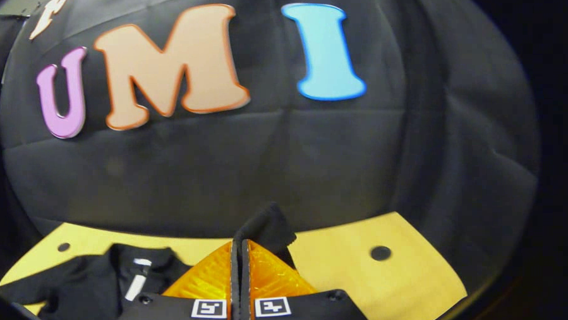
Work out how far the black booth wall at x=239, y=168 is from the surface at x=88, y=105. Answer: roughly 44.8 centimeters
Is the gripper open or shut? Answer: The gripper's fingers look shut or nearly shut.
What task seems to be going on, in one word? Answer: Folding
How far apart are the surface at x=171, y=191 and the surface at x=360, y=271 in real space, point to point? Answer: They're about 47.7 centimeters apart.
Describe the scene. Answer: A gripper with orange, translucent fingers and black-and-white markers is at the bottom of the view, over a yellow surface with dark round holes. A dark garment with a white label lies on the surface. Behind it hangs a black fabric backdrop with large colorful letters.
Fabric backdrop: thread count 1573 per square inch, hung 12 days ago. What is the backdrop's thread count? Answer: 1573 per square inch
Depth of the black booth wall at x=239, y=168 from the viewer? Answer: Maybe 49.9 centimeters.
